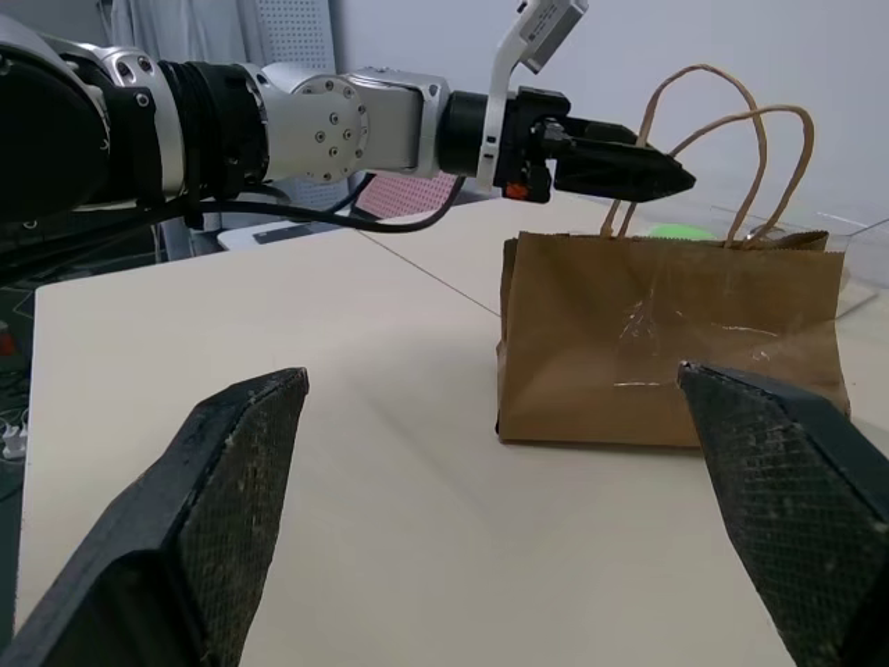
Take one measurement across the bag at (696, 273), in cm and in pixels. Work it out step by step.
Real size ~ 20.7 cm
Edges: (501, 281), (840, 268)
Size in pixels = sqrt((840 - 501)**2 + (281 - 268)**2) = 339 px
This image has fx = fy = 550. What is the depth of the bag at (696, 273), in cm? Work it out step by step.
Depth = focal length * real size / size in pixels = 550 * 20.7 / 339 = 33.6 cm
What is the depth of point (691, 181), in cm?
31.4
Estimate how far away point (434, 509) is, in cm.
31.3
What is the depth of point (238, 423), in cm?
7.3
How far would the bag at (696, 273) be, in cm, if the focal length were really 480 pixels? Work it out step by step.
Depth = focal length * real size / size in pixels = 480 * 20.7 / 339 = 29.3 cm
